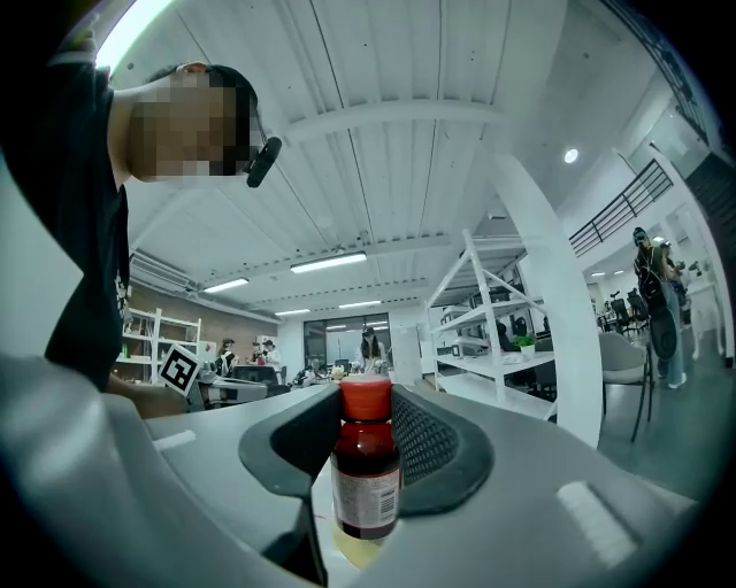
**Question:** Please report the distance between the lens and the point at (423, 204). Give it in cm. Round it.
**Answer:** The point at (423, 204) lies at roughly 202 centimeters from the camera.

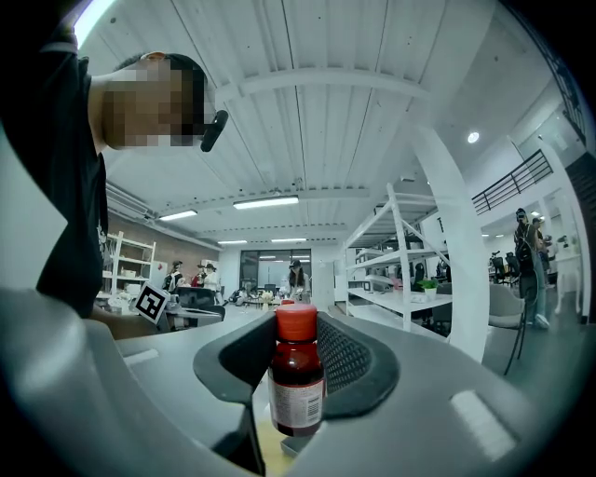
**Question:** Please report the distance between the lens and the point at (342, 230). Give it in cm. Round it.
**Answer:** The point at (342, 230) lies at roughly 432 centimeters from the camera.

